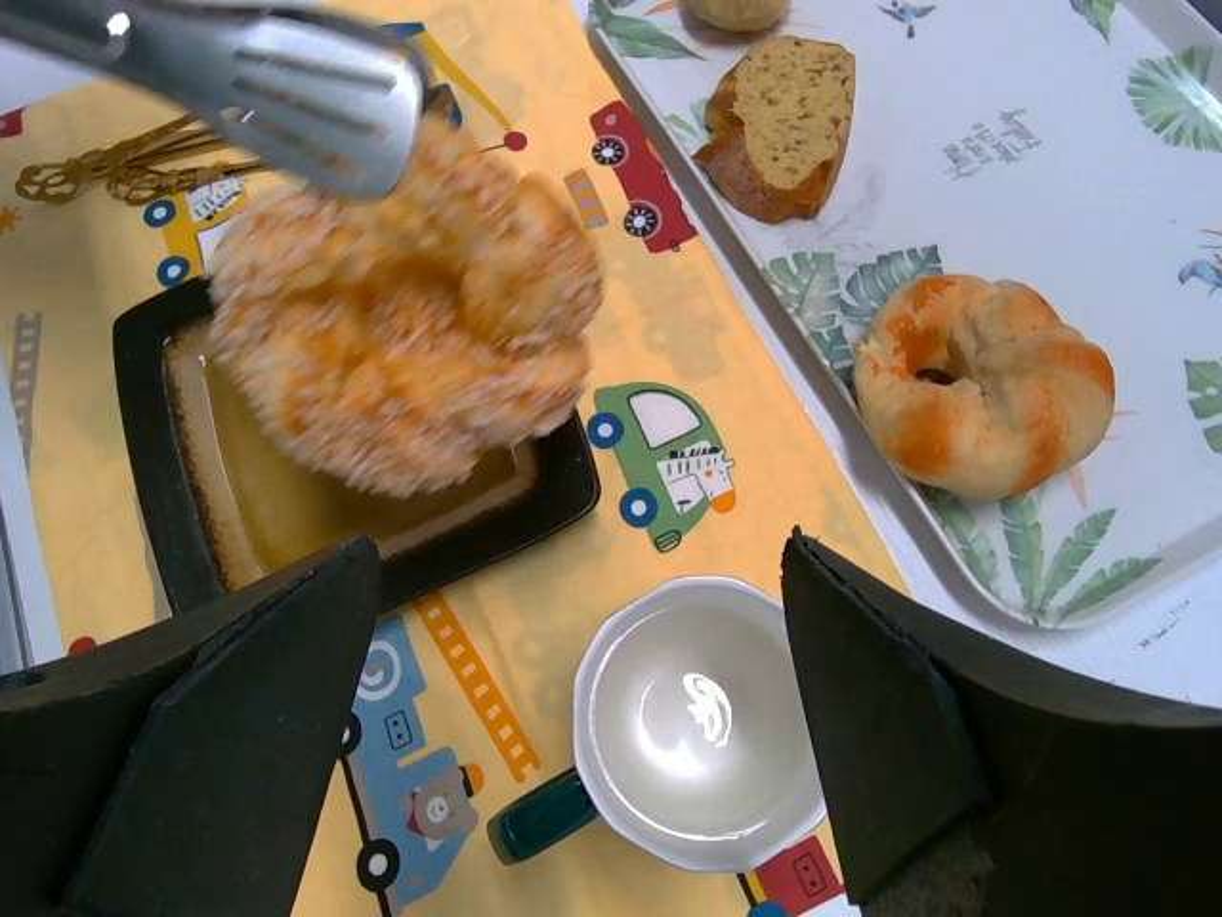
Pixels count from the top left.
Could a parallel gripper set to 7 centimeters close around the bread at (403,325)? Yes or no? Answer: no
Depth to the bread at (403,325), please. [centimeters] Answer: 24.4 centimeters
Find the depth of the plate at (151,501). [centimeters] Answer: 33.9 centimeters
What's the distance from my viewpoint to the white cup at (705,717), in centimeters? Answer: 31.4 centimeters
